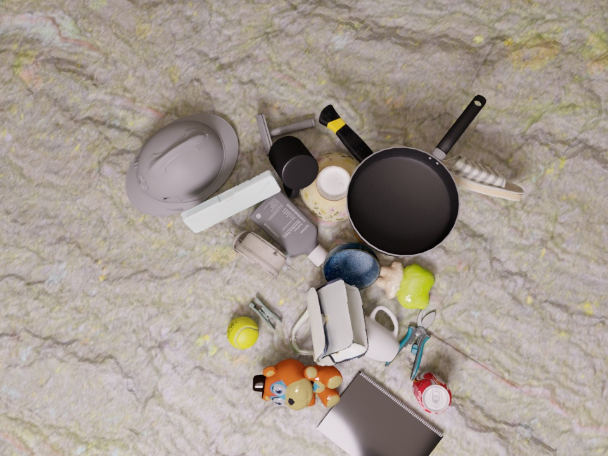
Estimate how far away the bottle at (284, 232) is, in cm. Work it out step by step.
Endpoints: (261, 201), (323, 262)
Actual span ≈ 17.9 cm
Span in pixels = √((323 - 261)² + (262 - 201)²) = 87 px
Focal length ≈ 580 px
Distance from the camera = focal length · actual span / span in pixels = 580 · 17.9 / 87 = 119.3 cm
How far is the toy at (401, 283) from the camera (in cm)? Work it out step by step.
Endpoints: (374, 282), (435, 281)
Actual span ≈ 12.1 cm
Span in pixels = √((435 - 374)² + (282 - 281)²) = 61 px
Distance from the camera = focal length · actual span / span in pixels = 580 · 12.1 / 61 = 115.0 cm
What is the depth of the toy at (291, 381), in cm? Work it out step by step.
Endpoints: (253, 378), (340, 394)
Actual span ≈ 17.6 cm
Span in pixels = √((340 - 253)² + (394 - 378)²) = 88 px
Distance from the camera = focal length · actual span / span in pixels = 580 · 17.6 / 88 = 116.0 cm
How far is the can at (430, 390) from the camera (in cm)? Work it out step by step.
Endpoints: (417, 376), (445, 410)
Actual span ≈ 8.5 cm
Span in pixels = √((445 - 417)² + (410 - 376)²) = 44 px
Distance from the camera = focal length · actual span / span in pixels = 580 · 8.5 / 44 = 112.0 cm
